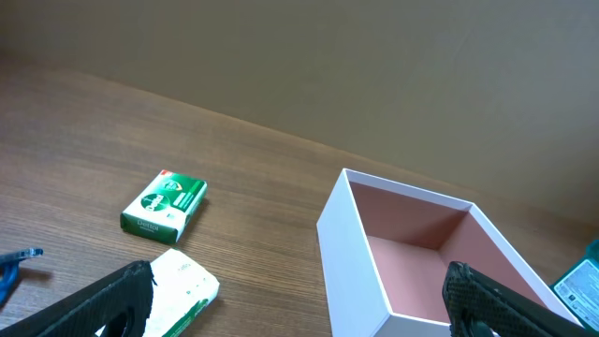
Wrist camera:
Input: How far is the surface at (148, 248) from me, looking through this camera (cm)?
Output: Looks like 28.9 cm.
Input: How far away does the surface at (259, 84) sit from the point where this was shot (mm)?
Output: The camera is 575 mm from the surface at (259, 84).
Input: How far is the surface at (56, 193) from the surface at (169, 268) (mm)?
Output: 165 mm
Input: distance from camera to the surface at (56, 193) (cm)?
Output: About 30.9 cm.
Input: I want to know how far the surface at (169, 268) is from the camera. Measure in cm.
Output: Estimated at 25.0 cm.
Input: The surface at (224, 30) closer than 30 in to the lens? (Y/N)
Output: Y
